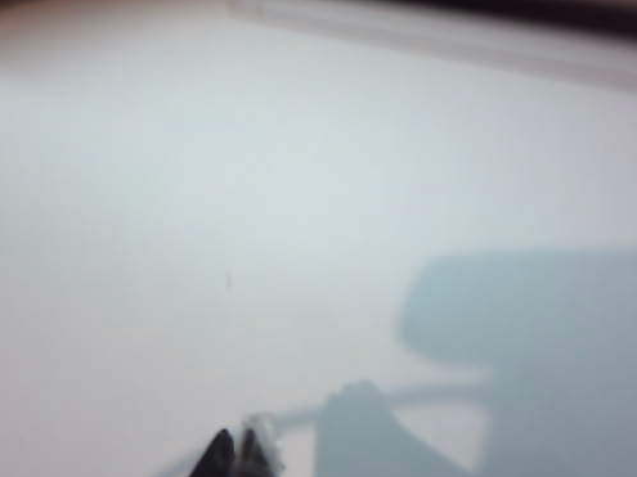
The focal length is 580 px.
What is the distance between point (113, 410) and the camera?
153 millimetres

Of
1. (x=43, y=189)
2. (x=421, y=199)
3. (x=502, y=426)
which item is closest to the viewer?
(x=502, y=426)

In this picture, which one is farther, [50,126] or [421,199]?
[50,126]

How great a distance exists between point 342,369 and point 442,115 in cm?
7.6

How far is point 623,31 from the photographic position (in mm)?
165

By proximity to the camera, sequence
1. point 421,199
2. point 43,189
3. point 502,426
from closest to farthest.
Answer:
point 502,426, point 421,199, point 43,189

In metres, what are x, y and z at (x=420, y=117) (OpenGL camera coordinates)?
(0.029, 0.035, -0.167)

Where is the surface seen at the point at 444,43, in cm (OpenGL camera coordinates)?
(3.8, 5.8, -17.4)

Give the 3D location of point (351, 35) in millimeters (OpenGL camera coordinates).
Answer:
(10, 64, -181)

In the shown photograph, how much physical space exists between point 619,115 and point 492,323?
0.066 meters

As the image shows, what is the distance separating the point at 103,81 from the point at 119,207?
0.161 feet

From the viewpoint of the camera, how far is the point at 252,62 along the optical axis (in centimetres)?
18.5

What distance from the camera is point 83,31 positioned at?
203 mm

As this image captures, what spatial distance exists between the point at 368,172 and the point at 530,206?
0.141 ft

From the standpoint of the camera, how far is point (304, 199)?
16.4 cm

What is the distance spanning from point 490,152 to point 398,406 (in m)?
0.071

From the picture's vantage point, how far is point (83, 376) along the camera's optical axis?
158mm

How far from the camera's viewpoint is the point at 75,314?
165 mm

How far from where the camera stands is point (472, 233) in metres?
0.152

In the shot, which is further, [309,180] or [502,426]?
[309,180]

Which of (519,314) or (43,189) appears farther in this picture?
(43,189)

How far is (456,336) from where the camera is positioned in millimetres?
144

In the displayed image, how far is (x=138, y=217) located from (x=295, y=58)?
0.228ft
